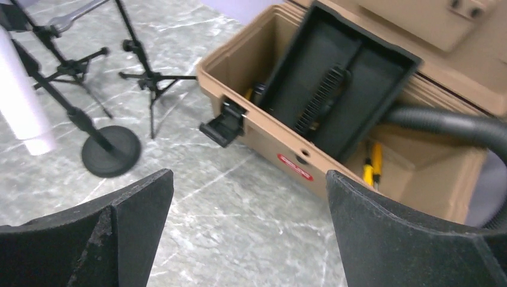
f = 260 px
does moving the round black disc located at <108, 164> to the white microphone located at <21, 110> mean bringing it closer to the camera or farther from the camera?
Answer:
closer
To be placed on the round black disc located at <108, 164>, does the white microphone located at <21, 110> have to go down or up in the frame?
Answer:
down
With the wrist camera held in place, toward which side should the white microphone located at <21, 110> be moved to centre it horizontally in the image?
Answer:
right
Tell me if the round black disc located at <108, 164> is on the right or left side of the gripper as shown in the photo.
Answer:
left
